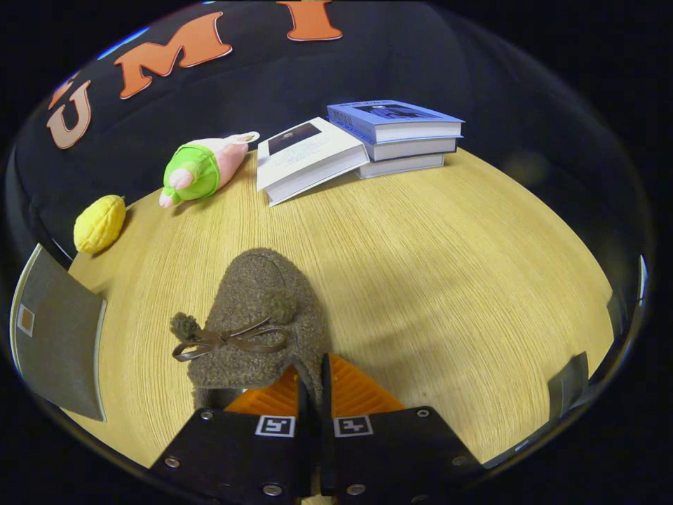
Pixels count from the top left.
Check the photo: how much farther is the point at <385, 187> than the point at <177, 369>?
A: 28.5 cm
B: 16.4 cm
Answer: B: 16.4 cm
Depth of the point at <437, 274> from the viewer?
A: 10.2 cm
B: 14.5 cm
C: 20.4 cm
Answer: C: 20.4 cm
need distance the plush toy at pixel <198, 170> to the fuzzy brown shoe at pixel <258, 322>
A: 52.0 cm
B: 32.4 cm
Answer: B: 32.4 cm
depth check: the fuzzy brown shoe at pixel <258, 322> vs the plush toy at pixel <198, 170>, which is farther
A: the fuzzy brown shoe
B: the plush toy
Answer: B: the plush toy
need distance the point at <486, 339> to the point at <177, 369>
A: 28.8 cm
B: 17.8 cm
Answer: A: 28.8 cm
Give me the range from the camera to the point at <358, 358>.
A: 15.9 cm
B: 3.3 cm
C: 7.3 cm
Answer: A: 15.9 cm
The point at <385, 187> and the point at <437, 274>: distance?
A: 37.0 cm
B: 17.7 cm
Answer: B: 17.7 cm
What's the spatial distance between the point at <284, 377> and the point at <358, 358>?
A: 23.3 cm
B: 15.8 cm
C: 7.3 cm
D: 10.7 cm
Answer: C: 7.3 cm
